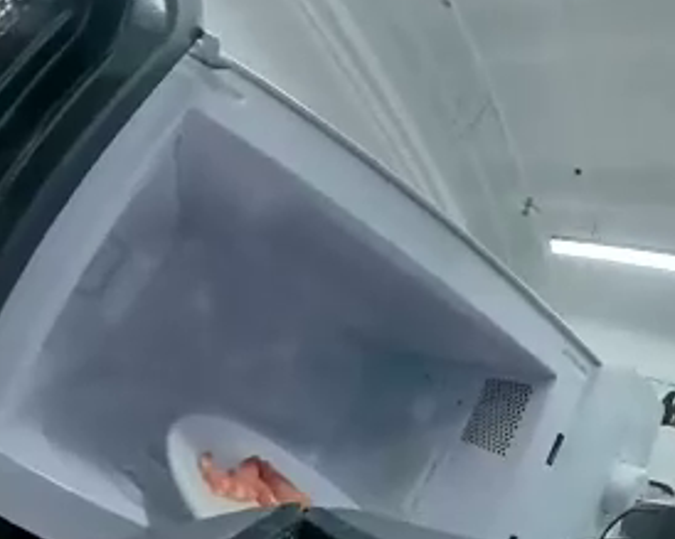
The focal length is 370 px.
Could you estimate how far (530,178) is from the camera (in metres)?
3.605

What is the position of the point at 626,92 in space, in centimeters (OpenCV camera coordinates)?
(218.6, -138.8, 237.0)

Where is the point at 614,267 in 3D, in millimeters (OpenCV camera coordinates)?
(3043, -93, 3642)

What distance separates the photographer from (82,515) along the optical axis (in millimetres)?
115

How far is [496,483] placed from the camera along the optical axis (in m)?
0.214

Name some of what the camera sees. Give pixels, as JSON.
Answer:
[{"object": "plate", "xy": [193, 459]}]

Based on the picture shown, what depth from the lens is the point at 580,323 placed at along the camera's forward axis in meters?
3.556

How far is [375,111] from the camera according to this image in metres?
2.532

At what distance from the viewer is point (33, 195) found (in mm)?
103

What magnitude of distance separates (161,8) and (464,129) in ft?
11.301

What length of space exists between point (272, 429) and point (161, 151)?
0.347 m

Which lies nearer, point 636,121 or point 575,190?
point 636,121

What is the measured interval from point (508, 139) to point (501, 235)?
103.3 cm

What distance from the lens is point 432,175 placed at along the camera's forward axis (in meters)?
2.878

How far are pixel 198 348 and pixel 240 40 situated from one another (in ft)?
7.756

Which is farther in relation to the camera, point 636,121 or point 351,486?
point 636,121

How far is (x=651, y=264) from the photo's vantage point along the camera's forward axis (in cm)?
260.6

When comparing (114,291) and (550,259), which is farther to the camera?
(550,259)
